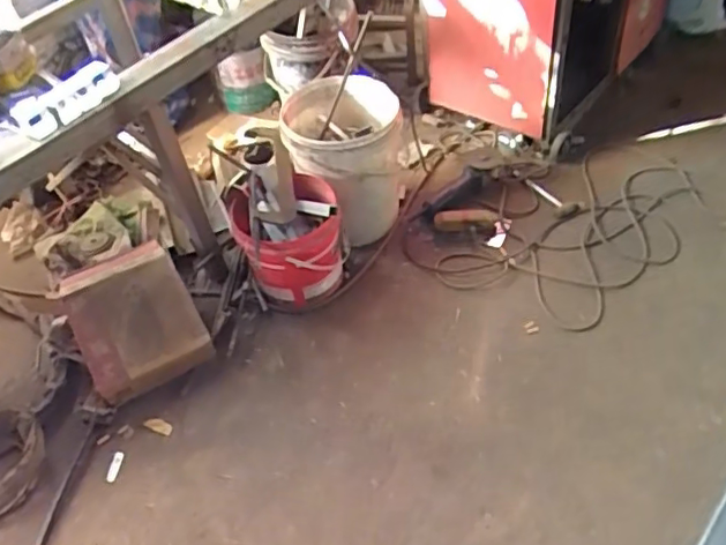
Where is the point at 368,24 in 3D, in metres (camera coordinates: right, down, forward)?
(0.019, -0.830, 2.256)

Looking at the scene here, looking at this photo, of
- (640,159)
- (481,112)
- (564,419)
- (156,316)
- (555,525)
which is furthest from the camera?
(481,112)

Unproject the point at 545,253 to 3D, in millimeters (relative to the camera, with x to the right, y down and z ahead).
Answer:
(500, -52, 1843)

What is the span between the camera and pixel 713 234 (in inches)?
70.93

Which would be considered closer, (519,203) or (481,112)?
(519,203)

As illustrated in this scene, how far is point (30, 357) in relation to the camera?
1722 mm

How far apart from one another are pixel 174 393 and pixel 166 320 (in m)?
0.17

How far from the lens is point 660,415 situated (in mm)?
1462

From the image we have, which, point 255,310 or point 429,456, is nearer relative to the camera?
point 429,456

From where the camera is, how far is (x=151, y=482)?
1.47 meters

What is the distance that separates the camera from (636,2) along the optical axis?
7.903 ft

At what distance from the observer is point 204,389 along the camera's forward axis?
161.2 cm

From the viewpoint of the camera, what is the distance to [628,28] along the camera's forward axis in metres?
2.45

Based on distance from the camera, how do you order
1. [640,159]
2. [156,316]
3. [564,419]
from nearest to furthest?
[564,419]
[156,316]
[640,159]

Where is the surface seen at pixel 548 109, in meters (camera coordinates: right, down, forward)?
(0.588, -0.517, 2.130)

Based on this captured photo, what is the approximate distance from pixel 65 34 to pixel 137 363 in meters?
1.09

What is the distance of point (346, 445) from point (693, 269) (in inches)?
39.24

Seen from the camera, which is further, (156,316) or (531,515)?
(156,316)

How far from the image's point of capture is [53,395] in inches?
63.59

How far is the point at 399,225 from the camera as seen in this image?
6.495ft

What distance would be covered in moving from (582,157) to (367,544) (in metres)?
1.34

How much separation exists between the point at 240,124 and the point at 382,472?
4.057ft

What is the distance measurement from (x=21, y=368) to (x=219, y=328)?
20.73 inches
